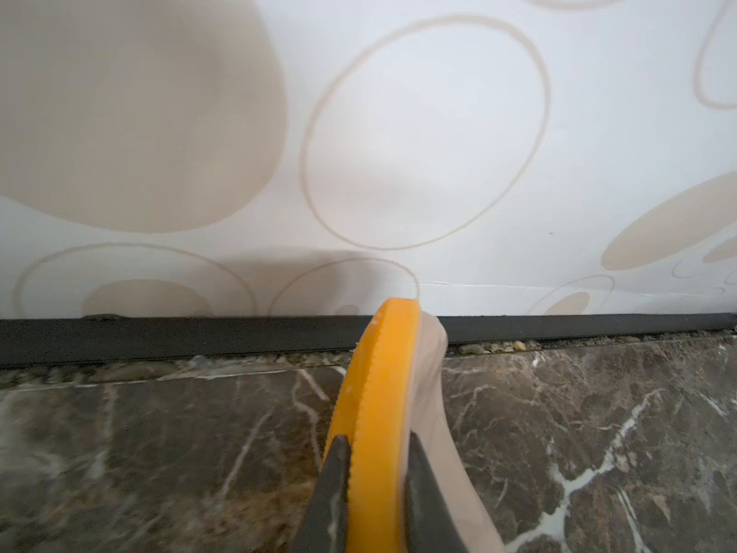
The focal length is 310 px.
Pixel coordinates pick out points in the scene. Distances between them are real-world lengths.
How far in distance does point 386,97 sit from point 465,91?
0.094 ft

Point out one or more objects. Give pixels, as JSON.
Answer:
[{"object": "orange sole", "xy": [378, 383]}]

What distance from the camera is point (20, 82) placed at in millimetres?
81

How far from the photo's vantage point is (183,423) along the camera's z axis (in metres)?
0.136

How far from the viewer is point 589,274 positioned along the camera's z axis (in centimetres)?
25.9

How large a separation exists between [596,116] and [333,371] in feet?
0.543

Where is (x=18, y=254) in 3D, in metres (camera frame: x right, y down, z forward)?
(-0.139, -0.008, 0.124)

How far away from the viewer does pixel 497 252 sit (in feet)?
0.662

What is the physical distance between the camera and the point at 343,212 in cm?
14.5

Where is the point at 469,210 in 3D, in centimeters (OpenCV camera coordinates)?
(5.3, -3.2, 16.2)

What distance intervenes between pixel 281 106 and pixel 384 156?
43mm

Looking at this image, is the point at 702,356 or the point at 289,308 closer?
the point at 289,308

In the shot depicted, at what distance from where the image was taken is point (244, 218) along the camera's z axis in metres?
0.135

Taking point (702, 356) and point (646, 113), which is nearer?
point (646, 113)

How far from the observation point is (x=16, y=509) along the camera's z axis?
10.7cm

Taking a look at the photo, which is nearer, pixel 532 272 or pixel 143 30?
pixel 143 30

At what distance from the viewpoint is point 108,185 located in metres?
0.110

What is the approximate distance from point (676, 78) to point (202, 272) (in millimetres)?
219
